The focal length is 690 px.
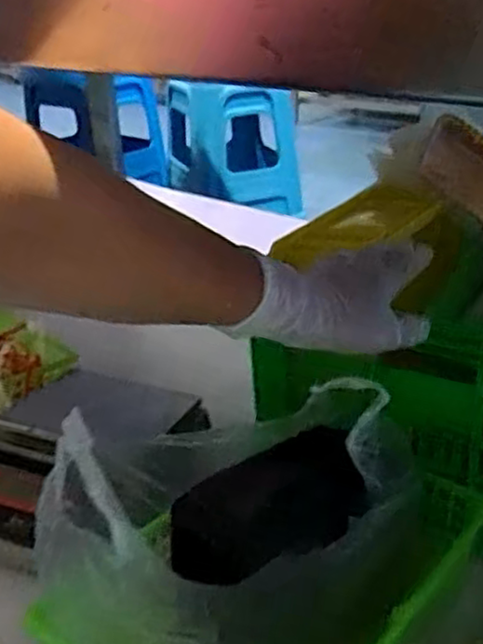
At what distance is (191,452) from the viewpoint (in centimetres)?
57.3

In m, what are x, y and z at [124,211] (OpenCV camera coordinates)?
(-0.054, -0.051, 0.322)

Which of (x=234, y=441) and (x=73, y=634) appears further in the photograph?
(x=234, y=441)

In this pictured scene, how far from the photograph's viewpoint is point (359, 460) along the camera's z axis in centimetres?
53.9

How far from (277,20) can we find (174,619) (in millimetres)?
361

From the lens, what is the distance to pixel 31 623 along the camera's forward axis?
48.0 centimetres

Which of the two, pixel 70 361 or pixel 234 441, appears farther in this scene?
pixel 70 361

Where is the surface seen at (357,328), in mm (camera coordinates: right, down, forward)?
(78, 4, 456)

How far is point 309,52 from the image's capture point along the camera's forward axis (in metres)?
0.194

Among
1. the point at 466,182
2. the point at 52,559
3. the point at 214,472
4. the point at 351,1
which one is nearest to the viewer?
the point at 351,1

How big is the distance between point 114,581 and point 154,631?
0.130ft

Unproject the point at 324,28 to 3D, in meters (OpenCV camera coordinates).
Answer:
(0.023, -0.081, 0.187)

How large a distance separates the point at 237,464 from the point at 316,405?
84mm

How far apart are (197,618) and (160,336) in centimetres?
64.6

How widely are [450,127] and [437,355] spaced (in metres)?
0.373

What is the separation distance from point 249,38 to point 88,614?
38.1 cm

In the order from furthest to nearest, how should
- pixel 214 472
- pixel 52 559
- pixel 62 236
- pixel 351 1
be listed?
1. pixel 214 472
2. pixel 52 559
3. pixel 62 236
4. pixel 351 1

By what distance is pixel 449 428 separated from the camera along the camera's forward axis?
2.098 feet

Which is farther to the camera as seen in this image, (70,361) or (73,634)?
(70,361)

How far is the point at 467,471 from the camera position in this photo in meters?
0.646

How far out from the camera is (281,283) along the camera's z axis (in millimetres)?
412

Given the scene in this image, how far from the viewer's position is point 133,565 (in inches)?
17.03

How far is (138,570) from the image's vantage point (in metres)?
0.432
